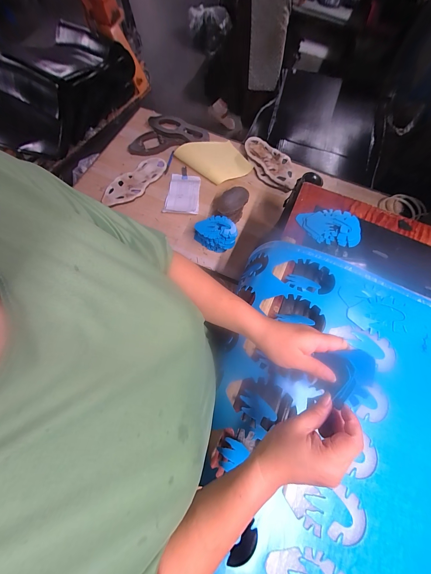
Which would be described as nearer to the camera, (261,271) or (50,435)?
(50,435)

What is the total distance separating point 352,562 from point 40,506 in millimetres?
437

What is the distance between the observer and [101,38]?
67.92 inches

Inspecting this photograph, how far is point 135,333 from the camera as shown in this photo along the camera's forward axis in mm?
222

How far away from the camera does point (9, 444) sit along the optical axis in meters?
0.13

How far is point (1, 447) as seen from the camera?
0.13m

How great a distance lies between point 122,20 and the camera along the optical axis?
1.82 meters

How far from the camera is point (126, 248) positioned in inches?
10.35

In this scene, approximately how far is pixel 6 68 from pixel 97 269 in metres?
2.60

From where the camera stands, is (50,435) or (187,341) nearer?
(50,435)

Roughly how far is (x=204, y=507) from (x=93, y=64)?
2.50 meters

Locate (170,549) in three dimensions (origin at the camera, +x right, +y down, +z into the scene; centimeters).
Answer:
(-4.8, 28.0, 24.5)

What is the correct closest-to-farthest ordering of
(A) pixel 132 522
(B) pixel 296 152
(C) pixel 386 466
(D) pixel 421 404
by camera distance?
(A) pixel 132 522 → (C) pixel 386 466 → (D) pixel 421 404 → (B) pixel 296 152

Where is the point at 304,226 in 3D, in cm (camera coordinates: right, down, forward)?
(21.9, -14.9, 56.6)

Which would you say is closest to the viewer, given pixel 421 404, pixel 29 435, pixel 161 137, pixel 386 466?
pixel 29 435

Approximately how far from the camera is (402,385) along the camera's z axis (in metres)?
0.41

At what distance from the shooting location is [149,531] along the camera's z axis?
19.0 cm

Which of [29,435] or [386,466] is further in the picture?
[386,466]

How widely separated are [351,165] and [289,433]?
4.737 feet

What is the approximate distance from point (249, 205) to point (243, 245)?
0.587 ft

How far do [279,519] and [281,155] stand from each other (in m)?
1.07

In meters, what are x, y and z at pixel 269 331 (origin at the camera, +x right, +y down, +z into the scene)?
(0.072, 0.060, 0.307)

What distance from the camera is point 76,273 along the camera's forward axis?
19.8 centimetres
